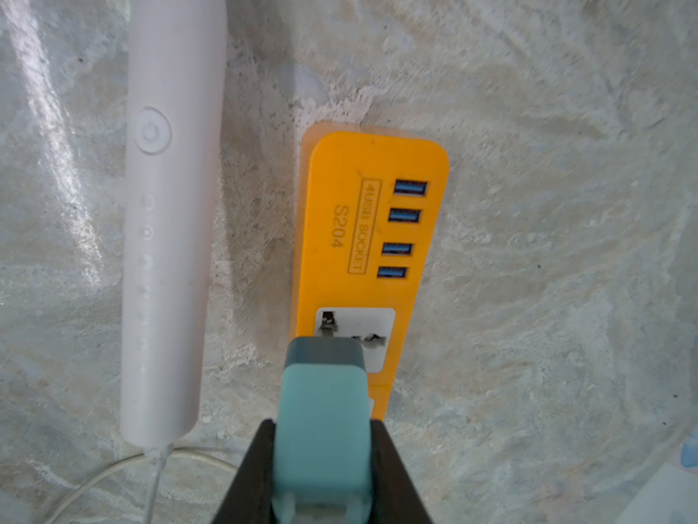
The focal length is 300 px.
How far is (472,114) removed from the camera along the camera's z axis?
0.133m

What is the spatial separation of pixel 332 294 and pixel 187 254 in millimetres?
53

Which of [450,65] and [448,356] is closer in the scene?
[450,65]

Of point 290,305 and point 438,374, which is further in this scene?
point 438,374

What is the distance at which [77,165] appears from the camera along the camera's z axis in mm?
107

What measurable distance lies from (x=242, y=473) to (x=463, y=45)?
0.151m

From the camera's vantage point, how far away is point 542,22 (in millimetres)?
124

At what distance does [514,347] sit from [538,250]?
0.065m

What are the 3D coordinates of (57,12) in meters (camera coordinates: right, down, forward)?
(-0.093, -0.074, 0.089)

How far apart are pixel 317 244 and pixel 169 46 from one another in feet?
0.217

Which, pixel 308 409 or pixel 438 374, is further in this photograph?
pixel 438 374

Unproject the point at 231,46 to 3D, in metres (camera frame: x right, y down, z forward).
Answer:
(-0.041, -0.070, 0.103)

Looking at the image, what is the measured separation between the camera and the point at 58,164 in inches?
4.15

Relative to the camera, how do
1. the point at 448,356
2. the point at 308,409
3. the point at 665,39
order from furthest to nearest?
the point at 448,356
the point at 665,39
the point at 308,409

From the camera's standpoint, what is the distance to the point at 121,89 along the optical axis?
0.101 metres

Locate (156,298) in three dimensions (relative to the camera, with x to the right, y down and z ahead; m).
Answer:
(-0.059, 0.010, 0.088)

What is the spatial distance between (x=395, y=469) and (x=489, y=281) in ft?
0.413

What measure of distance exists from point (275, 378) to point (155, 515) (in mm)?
146

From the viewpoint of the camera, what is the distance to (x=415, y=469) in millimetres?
243

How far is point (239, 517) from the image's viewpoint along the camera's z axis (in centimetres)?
5.9

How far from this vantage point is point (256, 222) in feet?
0.427

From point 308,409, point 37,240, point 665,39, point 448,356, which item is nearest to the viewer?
point 308,409

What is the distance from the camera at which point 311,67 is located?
11.2 cm
